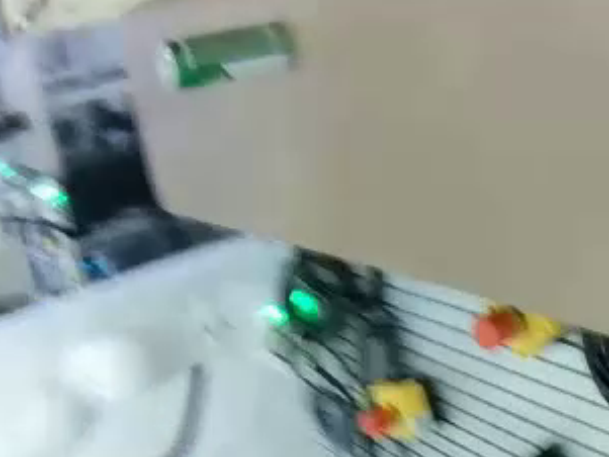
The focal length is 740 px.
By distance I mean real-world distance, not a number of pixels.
The segment joining the point at (193, 15) and the point at (510, 43) has a length of 22.4 in.
In the depth comparison of the point at (549, 429) and the point at (423, 124), the closer one is the point at (423, 124).
Along the camera's viewing axis, the point at (193, 15) is 38.6 in out.
Measured from the camera, the closer of the point at (581, 338) and the point at (510, 43) is the point at (510, 43).
The point at (474, 302) appears at a camera distance of 32.0 in.
The distance of the point at (581, 338) from the point at (423, 124) is about 10.2 in.
